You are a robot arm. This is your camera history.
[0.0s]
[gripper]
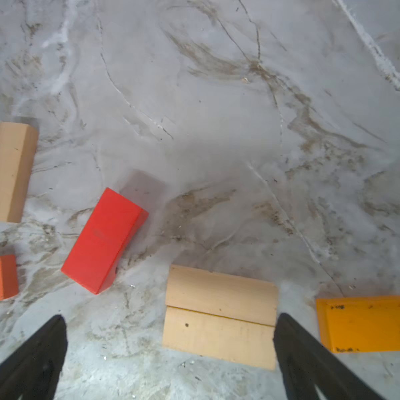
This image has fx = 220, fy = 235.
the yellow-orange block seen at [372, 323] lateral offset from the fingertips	Right: 131mm
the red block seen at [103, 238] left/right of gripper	Left
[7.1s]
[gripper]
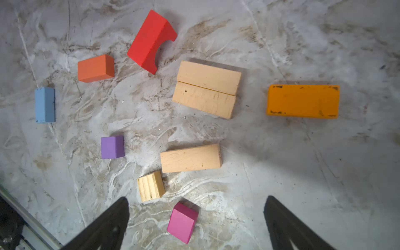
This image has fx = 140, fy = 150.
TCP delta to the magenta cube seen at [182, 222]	Left: 16mm / down: 88mm / forward: 39mm
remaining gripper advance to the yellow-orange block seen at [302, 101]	66mm
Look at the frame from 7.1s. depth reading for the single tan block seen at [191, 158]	167mm
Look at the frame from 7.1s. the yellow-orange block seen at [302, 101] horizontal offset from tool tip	Right: 103mm
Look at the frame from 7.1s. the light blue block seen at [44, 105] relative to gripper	Left: 271mm / up: 2mm / forward: 181mm
